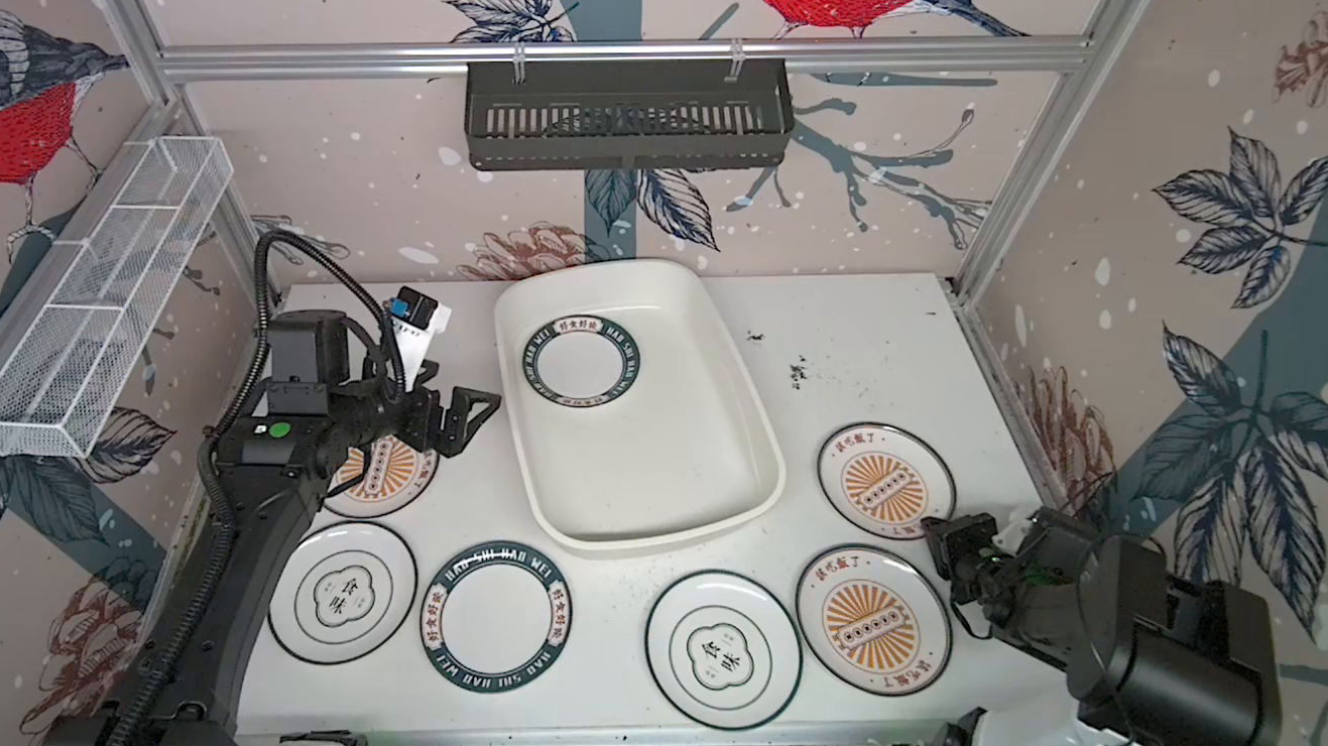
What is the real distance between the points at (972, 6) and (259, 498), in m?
0.983
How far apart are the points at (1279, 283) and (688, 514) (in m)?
0.640
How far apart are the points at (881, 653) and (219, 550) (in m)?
0.728
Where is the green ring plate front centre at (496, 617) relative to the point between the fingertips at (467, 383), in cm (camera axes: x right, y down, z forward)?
2.1, 28.5, 9.0
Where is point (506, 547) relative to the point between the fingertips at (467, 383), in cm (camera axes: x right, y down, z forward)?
2.9, 21.4, 13.8
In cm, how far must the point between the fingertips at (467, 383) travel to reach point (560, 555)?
27.3
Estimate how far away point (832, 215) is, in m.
1.169
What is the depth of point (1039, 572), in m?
0.739
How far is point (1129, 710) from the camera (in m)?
0.456
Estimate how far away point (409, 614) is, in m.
0.878
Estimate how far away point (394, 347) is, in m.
0.660
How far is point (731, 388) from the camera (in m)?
1.040
